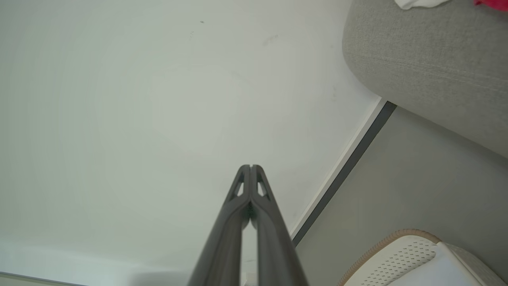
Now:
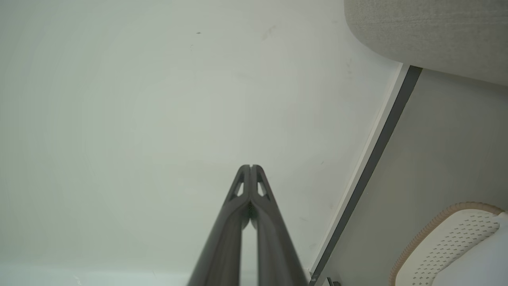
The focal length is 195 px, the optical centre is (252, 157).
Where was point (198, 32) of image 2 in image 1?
[201, 20]
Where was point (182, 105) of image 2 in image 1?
[169, 89]
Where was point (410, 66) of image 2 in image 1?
[387, 102]
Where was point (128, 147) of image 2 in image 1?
[100, 120]
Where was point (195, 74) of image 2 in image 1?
[189, 61]
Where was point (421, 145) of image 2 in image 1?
[383, 173]
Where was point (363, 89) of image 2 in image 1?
[343, 112]
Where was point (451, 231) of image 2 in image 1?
[396, 253]
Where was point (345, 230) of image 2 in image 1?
[302, 240]
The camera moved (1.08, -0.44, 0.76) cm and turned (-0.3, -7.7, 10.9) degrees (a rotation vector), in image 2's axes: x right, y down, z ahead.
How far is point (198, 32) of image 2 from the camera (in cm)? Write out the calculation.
Match in image 1: (201, 20)
Lens distortion: small
With the camera's turn undone = (201, 20) rotated by (0.3, 7.7, -10.9) degrees = (204, 32)
Parallax in x = 204 - 198 = 6 px, too small to triangulate
Depth ≈ 44.2 cm
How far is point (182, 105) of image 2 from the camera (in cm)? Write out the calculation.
Match in image 1: (169, 89)
Lens distortion: small
With the camera's turn undone = (169, 89) rotated by (0.3, 7.7, -10.9) degrees = (188, 105)
Parallax in x = 188 - 182 = 6 px, too small to triangulate
Depth ≈ 52.8 cm
